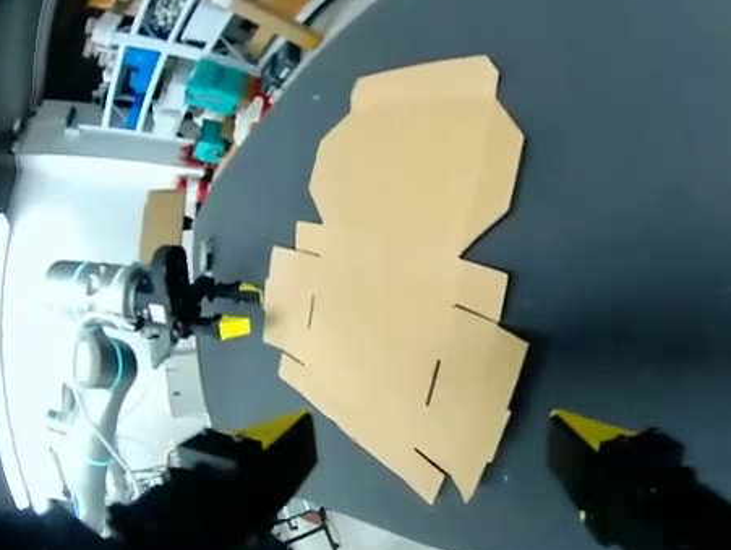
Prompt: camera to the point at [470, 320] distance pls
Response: 0.252 m from the camera.

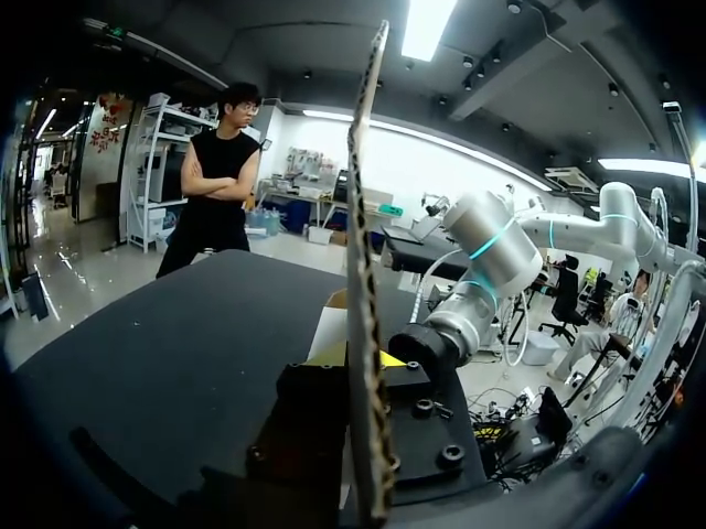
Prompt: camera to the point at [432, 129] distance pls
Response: 3.896 m from the camera.

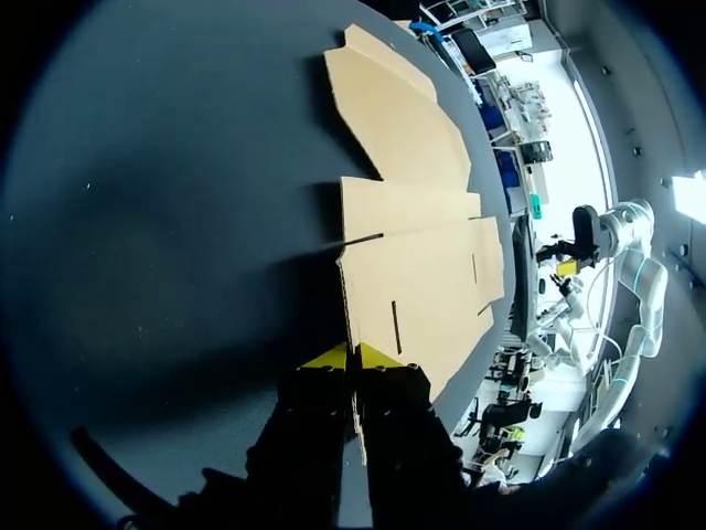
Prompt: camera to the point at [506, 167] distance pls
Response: 3.301 m from the camera.

